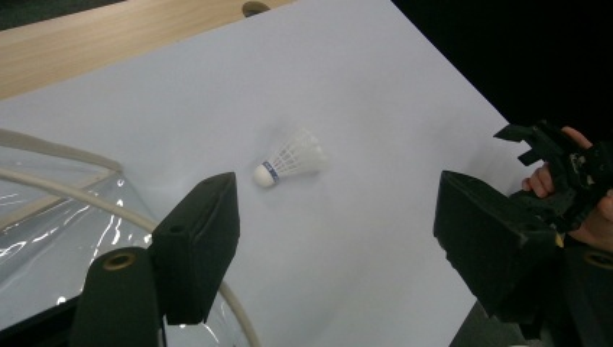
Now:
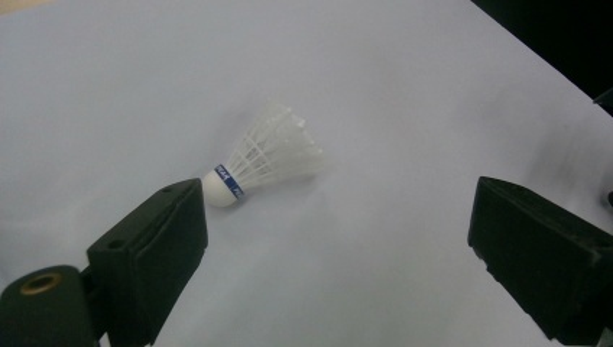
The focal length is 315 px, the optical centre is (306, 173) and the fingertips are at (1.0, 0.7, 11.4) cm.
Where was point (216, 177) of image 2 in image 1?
[263, 168]
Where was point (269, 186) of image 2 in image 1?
[291, 176]
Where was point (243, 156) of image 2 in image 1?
[280, 157]
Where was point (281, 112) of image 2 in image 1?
[304, 133]
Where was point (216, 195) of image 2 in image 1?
[263, 179]
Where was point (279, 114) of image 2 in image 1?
[303, 135]
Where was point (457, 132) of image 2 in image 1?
[416, 147]
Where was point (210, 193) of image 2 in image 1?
[260, 177]
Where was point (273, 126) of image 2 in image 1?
[300, 141]
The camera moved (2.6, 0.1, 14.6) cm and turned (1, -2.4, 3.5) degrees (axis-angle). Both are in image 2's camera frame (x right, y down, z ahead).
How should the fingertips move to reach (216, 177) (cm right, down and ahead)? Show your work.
In image 1: (263, 168)
Lens distortion: small
With the camera's turn undone = (263, 168) rotated by (-1, 2.4, -3.5) degrees = (276, 176)
Shift in x = 276 − 216 = 60 px
Pixels from centre = 276 − 306 = -30 px
Depth = (focal length × move right − pixels from centre × move ahead) / shift = (315 × 2.6 − (-30) × 14.6) / 60 = (819 − (-438)) / 60 = 1257 / 60 = 20.9 cm
Right of the camera = (x − centre x) × depth / focal length = (216 − 306) × 20.9 / 315 = -6.0 cm
Down from the camera = (y − centre y) × depth / focal length = (177 − 173) × 20.9 / 315 = 0.3 cm
From the fingertips = (right, down, depth) − fingertips = (-6.0, 0.3, 20.9) − (1.0, 0.7, 11.4) = (-7.0, -0.4, 9.5) cm
Between the fingers? no
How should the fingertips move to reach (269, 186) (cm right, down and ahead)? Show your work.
In image 1: (291, 176)
Lens distortion: small
With the camera's turn undone = (291, 176) rotated by (-1, 2.4, -3.5) degrees = (305, 182)
Shift in x = 305 − 269 = 36 px
Pixels from centre = 305 − 306 = -1 px
Depth = (focal length × move right − pixels from centre × move ahead) / shift = (315 × 2.6 − (-1) × 14.6) / 36 = (819 − (-14.6)) / 36 = 833.6 / 36 = 23.2 cm
Right of the camera = (x − centre x) × depth / focal length = (269 − 306) × 23.2 / 315 = -2.7 cm
Down from the camera = (y − centre y) × depth / focal length = (186 − 173) × 23.2 / 315 = 1.0 cm
From the fingertips = (right, down, depth) − fingertips = (-2.7, 1.0, 23.2) − (1.0, 0.7, 11.4) = (-3.7, 0.3, 11.8) cm
Between the fingers? no
